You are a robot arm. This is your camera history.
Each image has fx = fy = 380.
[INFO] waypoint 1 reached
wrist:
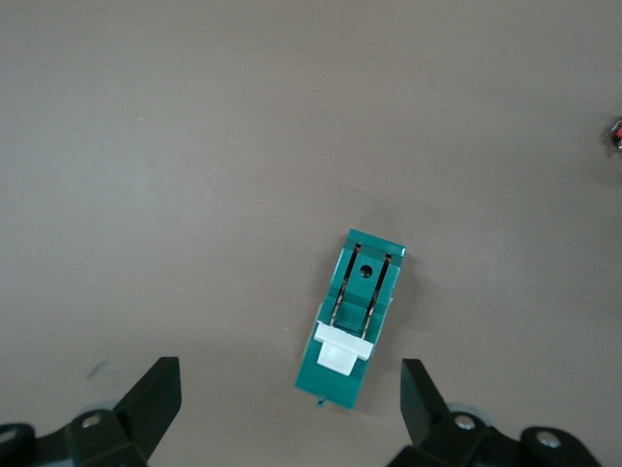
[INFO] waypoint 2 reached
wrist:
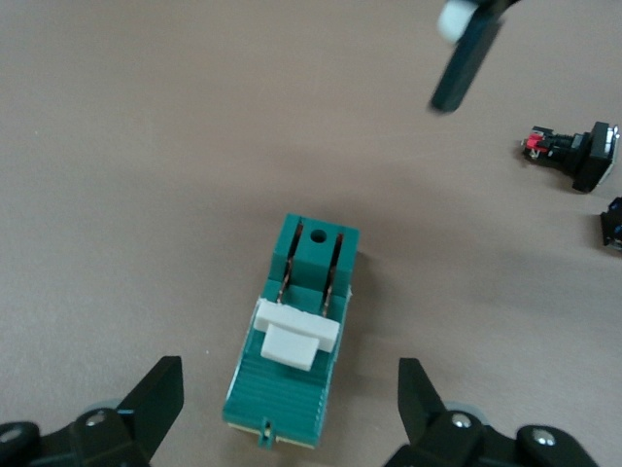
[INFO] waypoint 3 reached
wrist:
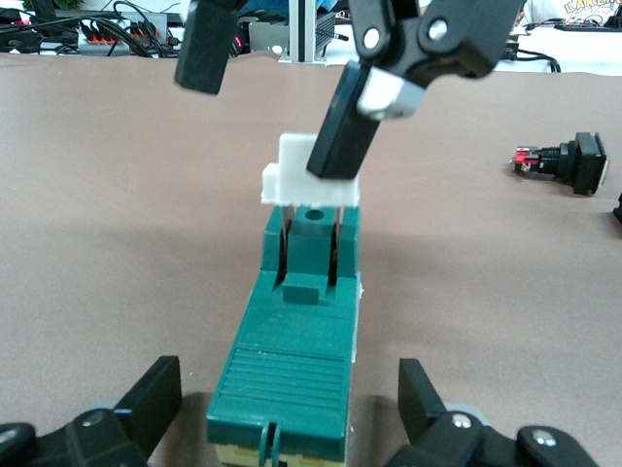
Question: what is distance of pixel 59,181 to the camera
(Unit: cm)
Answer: 28.9 cm

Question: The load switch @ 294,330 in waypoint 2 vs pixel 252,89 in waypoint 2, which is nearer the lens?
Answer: the load switch @ 294,330 in waypoint 2

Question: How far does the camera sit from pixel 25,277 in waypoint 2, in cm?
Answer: 22.0 cm

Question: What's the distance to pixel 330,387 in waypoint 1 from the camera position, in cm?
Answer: 25.1 cm

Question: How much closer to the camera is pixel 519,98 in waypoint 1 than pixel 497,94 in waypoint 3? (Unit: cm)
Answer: 20.0 cm

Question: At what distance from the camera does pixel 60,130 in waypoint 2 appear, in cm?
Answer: 29.3 cm

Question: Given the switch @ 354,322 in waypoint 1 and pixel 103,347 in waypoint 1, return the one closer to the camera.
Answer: the switch @ 354,322 in waypoint 1

